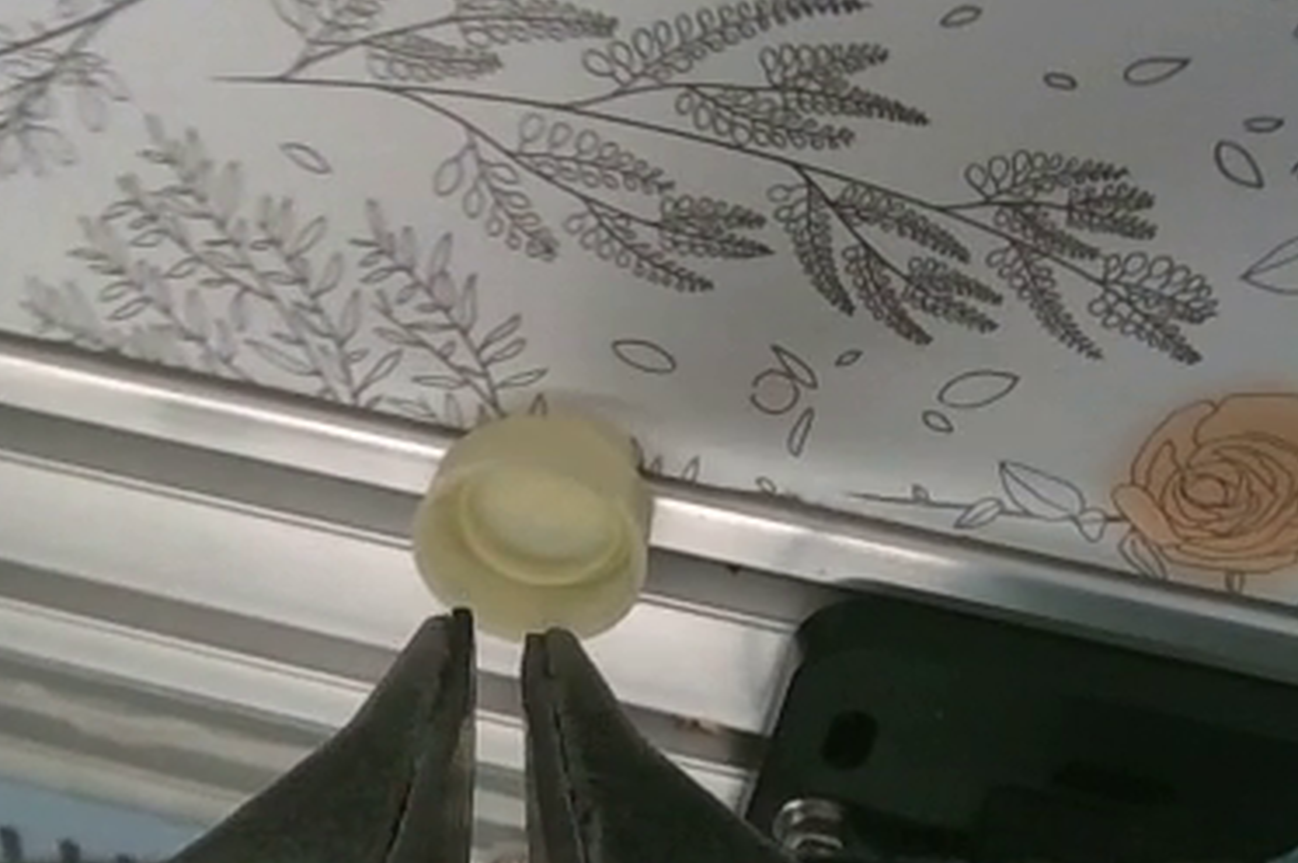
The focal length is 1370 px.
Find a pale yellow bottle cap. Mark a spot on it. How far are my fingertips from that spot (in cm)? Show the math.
Where the fingertips would meet: pixel (495, 648), depth ~ 14.9 cm
Pale yellow bottle cap: pixel (530, 530), depth ~ 18.7 cm
Forward = object depth - fingertip depth = 18.7 - 14.9 = 3.8 cm
Right of the fingertips ~ 0.4 cm
Down from the fingertips ~ -1.1 cm
Straight-line distance = sqrt(forward**2 + right**2 + down**2) = sqrt(3.8**2 + 0.4**2 + (-1.1)**2) = 4.0 cm
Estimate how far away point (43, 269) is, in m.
0.179
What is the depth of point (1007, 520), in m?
0.172
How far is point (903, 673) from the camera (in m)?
0.182
